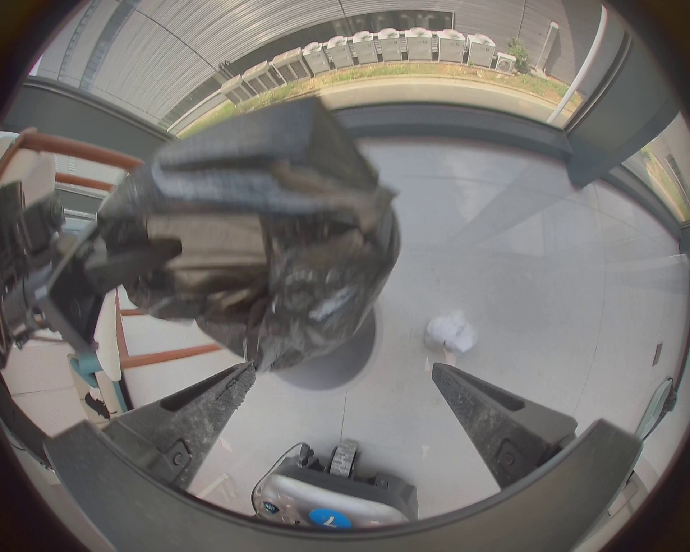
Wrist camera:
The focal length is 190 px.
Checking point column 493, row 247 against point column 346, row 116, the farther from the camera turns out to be point column 346, row 116.
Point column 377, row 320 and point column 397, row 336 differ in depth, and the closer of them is point column 377, row 320.
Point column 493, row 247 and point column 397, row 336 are thirty-three centimetres apart.
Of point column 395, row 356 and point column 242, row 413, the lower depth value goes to point column 395, row 356.
